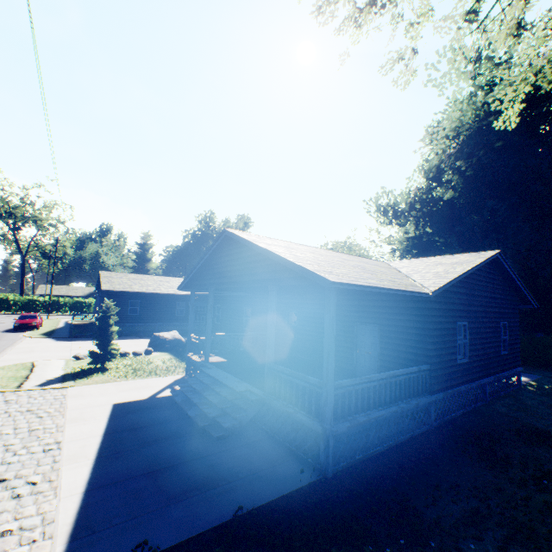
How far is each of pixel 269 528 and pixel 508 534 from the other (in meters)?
4.33

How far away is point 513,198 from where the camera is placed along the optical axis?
2088cm

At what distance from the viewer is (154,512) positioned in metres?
5.11

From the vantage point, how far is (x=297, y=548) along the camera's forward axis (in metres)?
4.49

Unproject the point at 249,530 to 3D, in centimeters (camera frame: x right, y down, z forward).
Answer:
(-45, 438, 475)

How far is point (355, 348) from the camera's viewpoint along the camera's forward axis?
39.3 feet

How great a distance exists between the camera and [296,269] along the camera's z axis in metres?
7.09

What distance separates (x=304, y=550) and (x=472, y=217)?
28809mm

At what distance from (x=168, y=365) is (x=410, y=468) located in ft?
44.1

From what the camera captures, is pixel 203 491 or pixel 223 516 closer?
pixel 223 516

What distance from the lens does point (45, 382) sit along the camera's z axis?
11883 mm

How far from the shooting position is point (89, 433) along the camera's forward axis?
25.9 ft

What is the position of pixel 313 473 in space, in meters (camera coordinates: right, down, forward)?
(0.89, 4.67, 6.54)

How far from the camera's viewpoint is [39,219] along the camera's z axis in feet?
191

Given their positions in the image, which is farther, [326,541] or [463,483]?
[463,483]

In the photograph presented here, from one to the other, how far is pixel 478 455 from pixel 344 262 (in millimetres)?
6852

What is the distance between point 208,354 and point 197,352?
52.6 inches

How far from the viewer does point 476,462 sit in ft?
24.0

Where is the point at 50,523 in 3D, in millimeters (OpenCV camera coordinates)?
(-3894, 4267, 4766)

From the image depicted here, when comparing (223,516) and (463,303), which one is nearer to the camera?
(223,516)

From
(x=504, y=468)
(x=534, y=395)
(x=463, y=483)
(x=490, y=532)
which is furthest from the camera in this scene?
(x=534, y=395)

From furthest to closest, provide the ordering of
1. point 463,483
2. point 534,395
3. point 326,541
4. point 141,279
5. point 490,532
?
point 141,279 > point 534,395 > point 463,483 > point 490,532 > point 326,541

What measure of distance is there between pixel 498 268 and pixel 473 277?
9.06 feet
